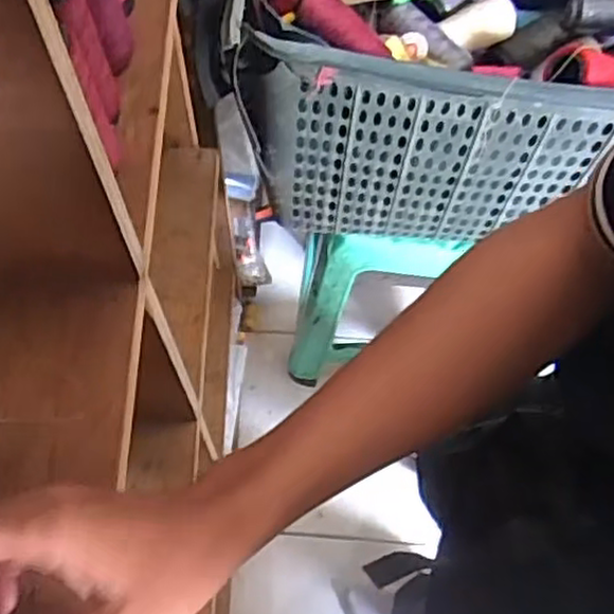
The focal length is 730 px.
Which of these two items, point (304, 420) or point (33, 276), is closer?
point (304, 420)

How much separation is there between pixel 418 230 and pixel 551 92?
28.1 centimetres

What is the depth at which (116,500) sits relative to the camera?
325 mm

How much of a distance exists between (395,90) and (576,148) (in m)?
0.202

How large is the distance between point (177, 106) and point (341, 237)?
0.310 m

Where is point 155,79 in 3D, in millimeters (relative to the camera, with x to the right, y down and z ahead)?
(-109, -159, 531)

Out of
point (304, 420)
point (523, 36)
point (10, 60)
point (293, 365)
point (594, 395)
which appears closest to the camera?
point (10, 60)

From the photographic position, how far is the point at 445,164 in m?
0.842

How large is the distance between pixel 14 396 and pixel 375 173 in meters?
0.561

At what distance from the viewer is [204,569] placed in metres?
0.322

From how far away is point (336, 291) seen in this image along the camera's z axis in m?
1.131

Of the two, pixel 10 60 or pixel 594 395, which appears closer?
pixel 10 60

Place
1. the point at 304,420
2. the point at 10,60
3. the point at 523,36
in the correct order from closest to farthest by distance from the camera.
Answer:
1. the point at 10,60
2. the point at 304,420
3. the point at 523,36

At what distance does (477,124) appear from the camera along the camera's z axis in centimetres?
78.1

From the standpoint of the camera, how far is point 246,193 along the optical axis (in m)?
1.195

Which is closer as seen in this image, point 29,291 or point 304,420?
point 304,420

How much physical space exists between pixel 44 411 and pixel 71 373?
2.7 cm

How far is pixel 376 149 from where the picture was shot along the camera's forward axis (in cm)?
84.1

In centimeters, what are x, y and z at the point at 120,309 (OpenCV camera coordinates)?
(-11.4, 0.3, 44.3)

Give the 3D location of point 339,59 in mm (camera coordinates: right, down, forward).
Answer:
(30, -236, 736)

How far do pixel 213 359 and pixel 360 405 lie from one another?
750 mm

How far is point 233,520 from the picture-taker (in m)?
0.334

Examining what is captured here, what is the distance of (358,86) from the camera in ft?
2.513
